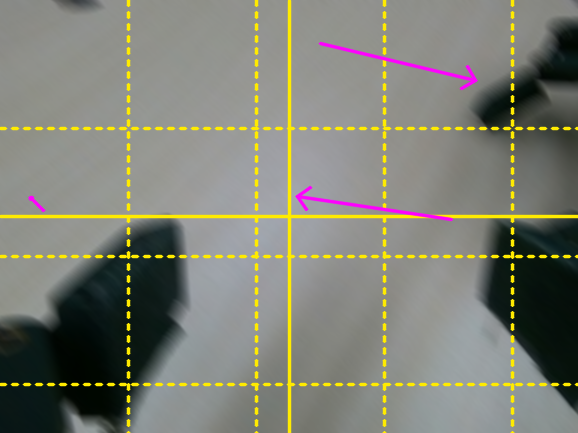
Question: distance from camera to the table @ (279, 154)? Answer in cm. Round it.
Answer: 26cm

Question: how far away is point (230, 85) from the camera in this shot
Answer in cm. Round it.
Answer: 30cm

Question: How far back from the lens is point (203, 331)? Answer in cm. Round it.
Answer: 20cm

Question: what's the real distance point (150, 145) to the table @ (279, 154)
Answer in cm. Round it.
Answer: 9cm

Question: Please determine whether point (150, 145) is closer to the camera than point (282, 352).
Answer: No

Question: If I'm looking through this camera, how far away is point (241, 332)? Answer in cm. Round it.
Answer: 20cm

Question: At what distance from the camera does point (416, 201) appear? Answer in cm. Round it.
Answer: 24cm

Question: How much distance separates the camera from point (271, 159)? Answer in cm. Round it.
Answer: 26cm

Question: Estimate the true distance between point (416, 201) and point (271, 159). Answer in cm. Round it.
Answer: 10cm

